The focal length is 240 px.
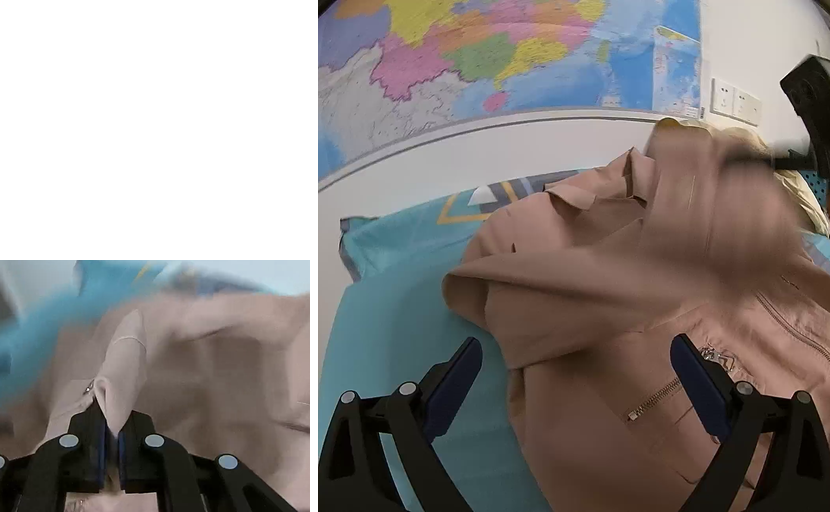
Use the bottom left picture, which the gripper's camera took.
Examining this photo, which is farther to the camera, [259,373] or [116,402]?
[259,373]

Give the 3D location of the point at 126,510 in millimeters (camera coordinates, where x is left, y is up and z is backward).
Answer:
(19, -114, -196)

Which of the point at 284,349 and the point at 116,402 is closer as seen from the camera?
the point at 116,402

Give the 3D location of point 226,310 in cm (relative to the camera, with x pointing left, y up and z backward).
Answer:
(-7.6, 7.4, -23.2)

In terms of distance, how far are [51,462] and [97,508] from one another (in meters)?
0.167

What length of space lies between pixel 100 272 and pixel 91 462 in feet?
1.547

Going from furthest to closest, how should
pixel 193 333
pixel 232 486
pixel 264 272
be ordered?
pixel 264 272
pixel 193 333
pixel 232 486

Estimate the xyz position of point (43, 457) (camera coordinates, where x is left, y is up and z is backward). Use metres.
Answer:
(0.032, -0.023, -0.065)

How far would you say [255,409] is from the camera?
0.192 m

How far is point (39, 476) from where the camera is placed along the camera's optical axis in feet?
0.191

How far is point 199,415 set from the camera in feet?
0.626

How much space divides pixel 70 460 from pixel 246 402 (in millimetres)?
163

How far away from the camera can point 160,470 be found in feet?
0.240

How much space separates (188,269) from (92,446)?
341mm

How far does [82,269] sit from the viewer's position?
48.2 cm

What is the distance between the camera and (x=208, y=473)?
0.243ft

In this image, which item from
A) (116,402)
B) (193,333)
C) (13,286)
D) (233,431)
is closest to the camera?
(116,402)

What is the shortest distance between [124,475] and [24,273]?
0.959m

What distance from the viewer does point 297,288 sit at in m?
0.252

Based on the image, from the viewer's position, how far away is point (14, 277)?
0.857 metres

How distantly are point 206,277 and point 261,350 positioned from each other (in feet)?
0.557

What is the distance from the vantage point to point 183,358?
0.711ft

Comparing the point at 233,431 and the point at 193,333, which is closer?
the point at 233,431
